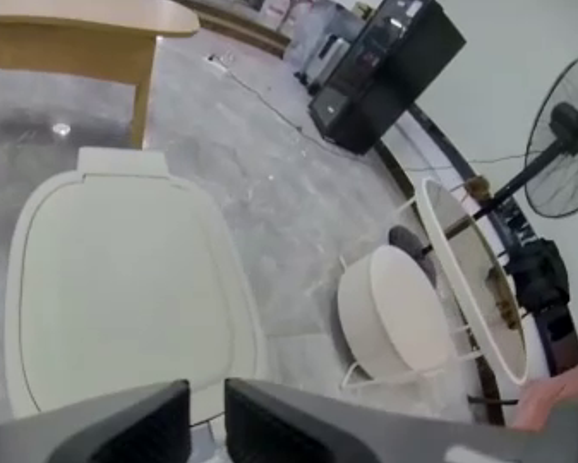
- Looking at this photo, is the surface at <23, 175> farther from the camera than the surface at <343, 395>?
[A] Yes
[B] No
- B
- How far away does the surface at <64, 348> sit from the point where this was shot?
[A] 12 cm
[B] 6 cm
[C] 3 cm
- A
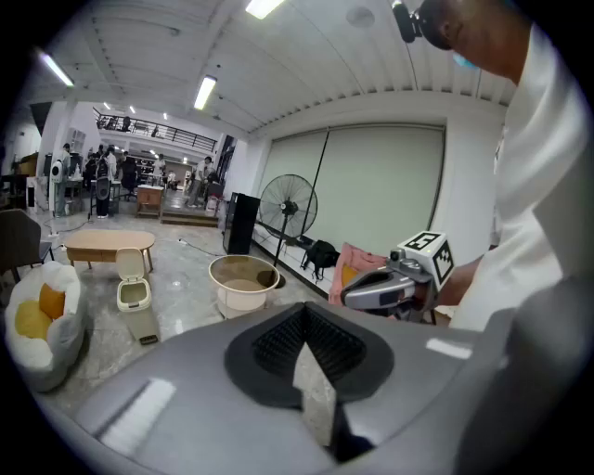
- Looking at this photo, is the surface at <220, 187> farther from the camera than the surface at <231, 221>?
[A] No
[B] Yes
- B
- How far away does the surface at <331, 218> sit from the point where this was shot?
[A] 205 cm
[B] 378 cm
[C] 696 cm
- A
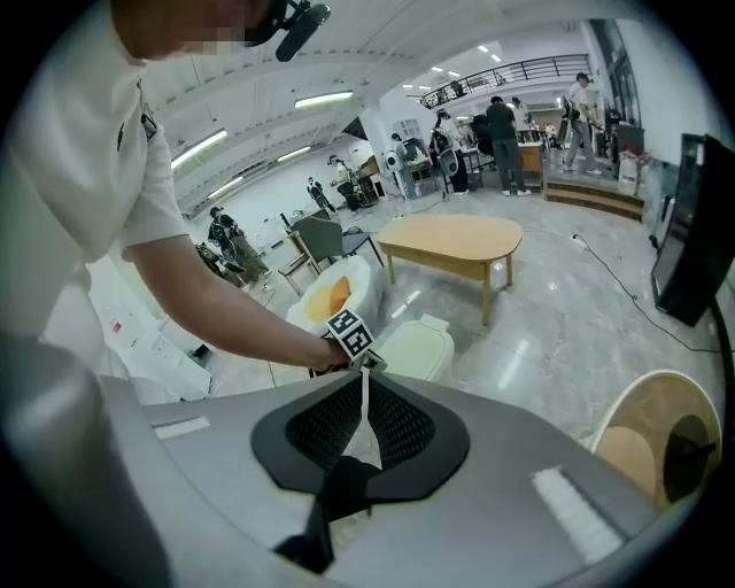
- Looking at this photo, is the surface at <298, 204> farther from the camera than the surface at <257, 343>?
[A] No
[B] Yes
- B
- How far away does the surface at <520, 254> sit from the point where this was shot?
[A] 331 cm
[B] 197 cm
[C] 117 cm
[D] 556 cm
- C
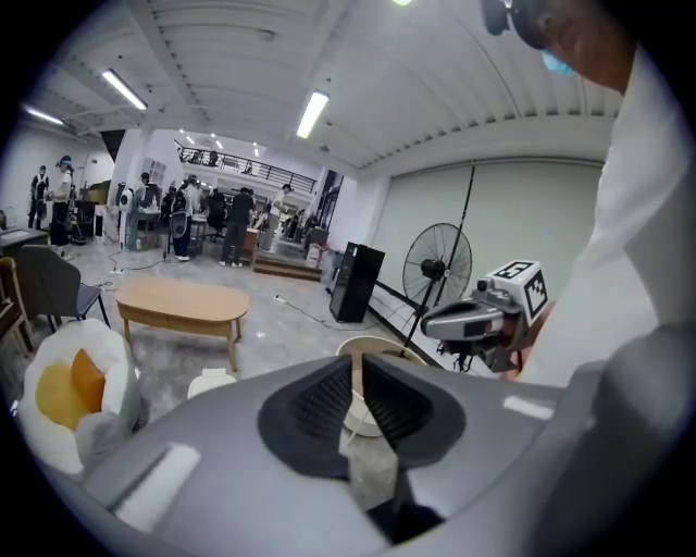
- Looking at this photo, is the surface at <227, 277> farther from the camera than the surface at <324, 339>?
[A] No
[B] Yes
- B
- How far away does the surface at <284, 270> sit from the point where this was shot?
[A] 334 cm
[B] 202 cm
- A
